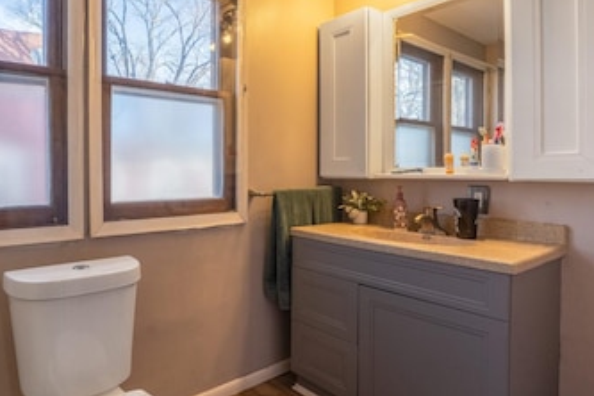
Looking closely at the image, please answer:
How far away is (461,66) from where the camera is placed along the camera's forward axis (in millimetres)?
2216

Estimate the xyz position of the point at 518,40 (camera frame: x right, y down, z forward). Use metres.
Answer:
(0.84, -0.66, 1.92)

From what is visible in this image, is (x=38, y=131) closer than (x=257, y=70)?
Yes

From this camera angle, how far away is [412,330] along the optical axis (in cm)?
181

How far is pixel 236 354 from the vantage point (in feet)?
6.98

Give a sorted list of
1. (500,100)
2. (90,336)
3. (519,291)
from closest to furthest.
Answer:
(90,336) < (519,291) < (500,100)

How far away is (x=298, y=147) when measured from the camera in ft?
7.92

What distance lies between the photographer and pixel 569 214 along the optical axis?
6.52ft

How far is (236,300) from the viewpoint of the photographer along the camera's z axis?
6.90 ft

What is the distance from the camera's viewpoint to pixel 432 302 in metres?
1.77

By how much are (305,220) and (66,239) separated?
1302mm

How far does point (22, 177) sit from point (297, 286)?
4.72 ft

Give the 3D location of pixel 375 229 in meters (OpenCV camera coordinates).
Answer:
(0.36, 0.16, 2.35)

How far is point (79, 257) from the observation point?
4.75 feet

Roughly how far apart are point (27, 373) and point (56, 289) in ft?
0.98

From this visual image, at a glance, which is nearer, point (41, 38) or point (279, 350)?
point (41, 38)

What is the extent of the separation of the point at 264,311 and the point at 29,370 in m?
1.30

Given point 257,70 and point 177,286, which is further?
point 257,70

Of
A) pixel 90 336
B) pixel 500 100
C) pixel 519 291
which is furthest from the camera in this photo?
pixel 500 100

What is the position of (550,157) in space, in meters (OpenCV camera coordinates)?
(0.92, -0.17, 1.89)

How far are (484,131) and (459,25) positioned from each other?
53 centimetres

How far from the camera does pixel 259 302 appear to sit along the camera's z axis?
2.24 meters

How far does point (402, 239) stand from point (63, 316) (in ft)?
5.40
